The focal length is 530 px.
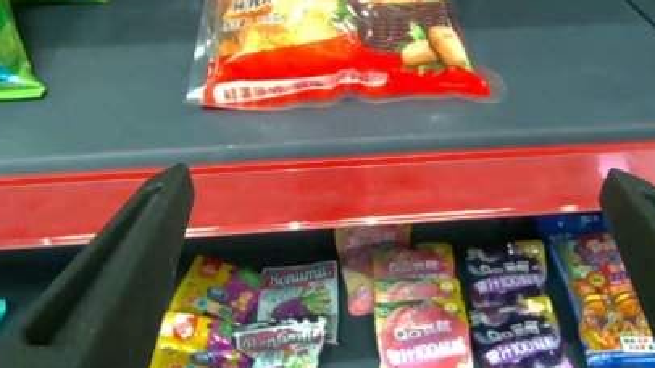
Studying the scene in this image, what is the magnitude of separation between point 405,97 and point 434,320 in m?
0.394

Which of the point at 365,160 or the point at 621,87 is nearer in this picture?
the point at 365,160

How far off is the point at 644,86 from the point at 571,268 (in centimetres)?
41.2

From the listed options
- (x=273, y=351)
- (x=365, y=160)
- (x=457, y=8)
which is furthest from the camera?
(x=273, y=351)

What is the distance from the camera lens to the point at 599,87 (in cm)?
34.2

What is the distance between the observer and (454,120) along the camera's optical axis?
314mm

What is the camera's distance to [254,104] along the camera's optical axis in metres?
0.330

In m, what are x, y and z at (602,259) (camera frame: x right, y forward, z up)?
(0.373, 0.703, -0.102)

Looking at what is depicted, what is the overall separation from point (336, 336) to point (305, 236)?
17.8 cm

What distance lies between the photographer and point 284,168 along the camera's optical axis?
296mm

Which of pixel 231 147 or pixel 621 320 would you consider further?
pixel 621 320

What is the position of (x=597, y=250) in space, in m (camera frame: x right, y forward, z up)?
(0.371, 0.712, -0.092)

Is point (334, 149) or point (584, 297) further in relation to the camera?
point (584, 297)

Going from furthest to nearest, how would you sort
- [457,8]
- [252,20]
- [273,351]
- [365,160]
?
1. [273,351]
2. [457,8]
3. [252,20]
4. [365,160]

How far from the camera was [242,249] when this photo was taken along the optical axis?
0.770 m

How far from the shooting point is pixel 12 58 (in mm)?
354

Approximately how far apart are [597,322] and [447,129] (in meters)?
0.473

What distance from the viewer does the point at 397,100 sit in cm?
33.2

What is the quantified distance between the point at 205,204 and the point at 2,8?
0.193 m

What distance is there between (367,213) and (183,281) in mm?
487

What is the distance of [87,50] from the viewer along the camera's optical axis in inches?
15.71

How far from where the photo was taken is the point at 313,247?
2.568 feet

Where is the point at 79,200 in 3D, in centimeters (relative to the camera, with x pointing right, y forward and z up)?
(-13.5, 29.9, -1.0)
